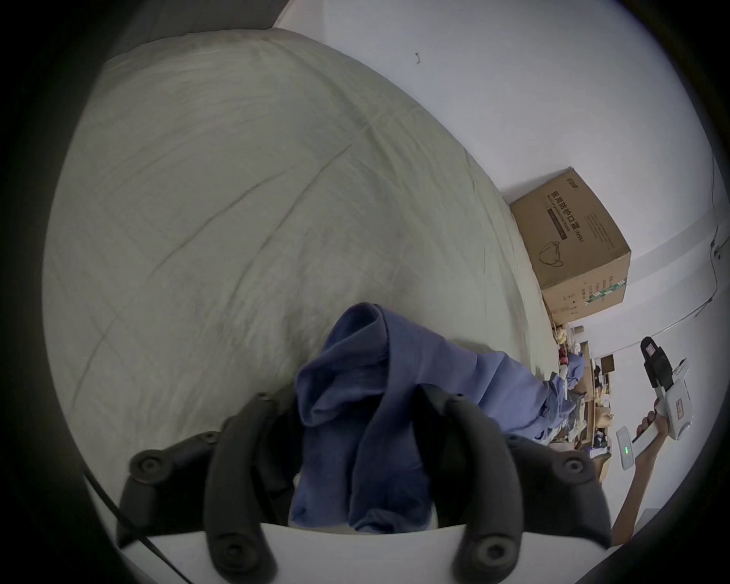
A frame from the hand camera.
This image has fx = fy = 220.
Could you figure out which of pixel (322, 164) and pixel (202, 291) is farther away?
pixel (322, 164)
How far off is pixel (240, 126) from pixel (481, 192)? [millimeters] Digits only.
621
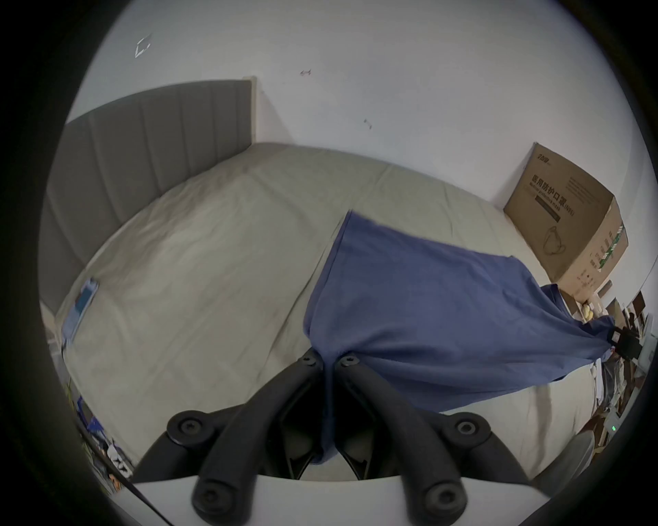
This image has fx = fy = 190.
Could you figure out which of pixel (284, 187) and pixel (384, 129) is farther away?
pixel (384, 129)
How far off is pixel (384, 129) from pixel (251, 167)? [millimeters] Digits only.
639
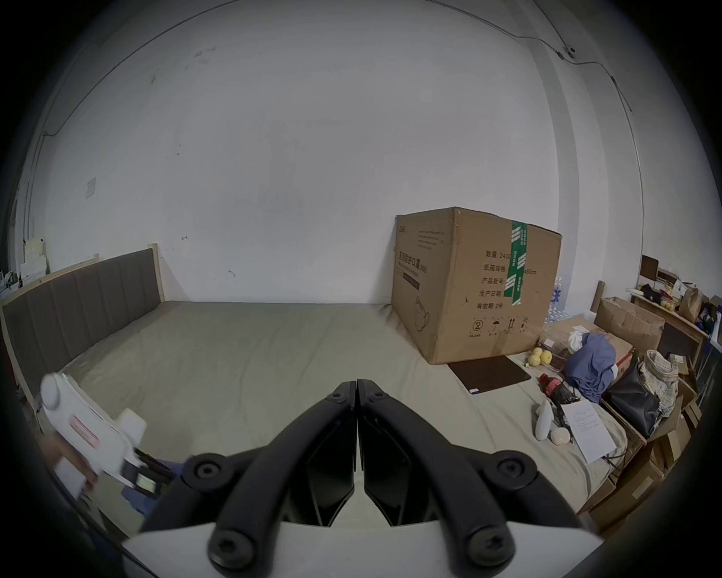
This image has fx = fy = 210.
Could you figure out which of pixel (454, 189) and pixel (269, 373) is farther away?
pixel (454, 189)
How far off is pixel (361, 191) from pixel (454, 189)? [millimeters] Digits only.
549
